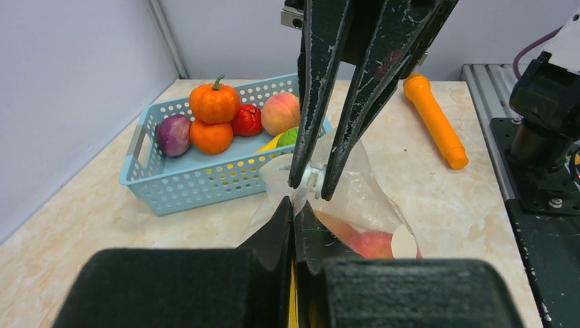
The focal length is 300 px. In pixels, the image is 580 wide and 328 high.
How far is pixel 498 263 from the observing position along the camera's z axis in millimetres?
330

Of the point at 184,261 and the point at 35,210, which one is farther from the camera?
the point at 35,210

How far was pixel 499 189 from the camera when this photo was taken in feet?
1.323

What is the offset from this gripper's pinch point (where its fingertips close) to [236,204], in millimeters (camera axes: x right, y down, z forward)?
(-88, 41, 293)

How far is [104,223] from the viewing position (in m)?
0.448

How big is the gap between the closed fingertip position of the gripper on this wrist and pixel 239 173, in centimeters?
27.4

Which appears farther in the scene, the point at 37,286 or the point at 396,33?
the point at 37,286

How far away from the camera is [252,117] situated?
0.527 m

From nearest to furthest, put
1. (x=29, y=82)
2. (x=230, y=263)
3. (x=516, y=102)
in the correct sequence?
(x=230, y=263) < (x=516, y=102) < (x=29, y=82)

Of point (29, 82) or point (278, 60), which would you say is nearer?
point (29, 82)

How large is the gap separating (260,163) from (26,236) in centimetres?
38.5

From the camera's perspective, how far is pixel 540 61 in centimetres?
33.4

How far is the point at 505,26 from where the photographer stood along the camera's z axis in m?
0.587

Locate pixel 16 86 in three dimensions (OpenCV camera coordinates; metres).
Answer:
(-0.447, -0.125, 0.469)

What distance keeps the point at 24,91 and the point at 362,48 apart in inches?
23.53

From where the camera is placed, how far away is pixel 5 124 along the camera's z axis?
1.509 feet

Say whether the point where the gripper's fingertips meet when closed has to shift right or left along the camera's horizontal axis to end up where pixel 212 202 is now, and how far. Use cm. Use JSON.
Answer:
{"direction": "left", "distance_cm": 12.4}

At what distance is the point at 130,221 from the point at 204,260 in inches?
18.95

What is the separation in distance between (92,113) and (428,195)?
0.646m

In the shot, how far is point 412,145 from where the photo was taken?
48.9 cm

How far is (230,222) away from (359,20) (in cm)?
35.6

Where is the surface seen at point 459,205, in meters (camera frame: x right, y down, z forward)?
(0.220, 0.055, 0.393)

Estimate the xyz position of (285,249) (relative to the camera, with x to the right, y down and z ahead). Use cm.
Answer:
(-0.3, 2.5, 8.5)

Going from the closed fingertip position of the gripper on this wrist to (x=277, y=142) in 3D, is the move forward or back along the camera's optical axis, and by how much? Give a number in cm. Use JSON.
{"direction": "forward", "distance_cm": 30.3}

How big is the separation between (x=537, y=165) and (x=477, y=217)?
0.119 metres

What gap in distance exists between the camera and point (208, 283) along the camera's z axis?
0.032 metres

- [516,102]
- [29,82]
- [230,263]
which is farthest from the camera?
[29,82]
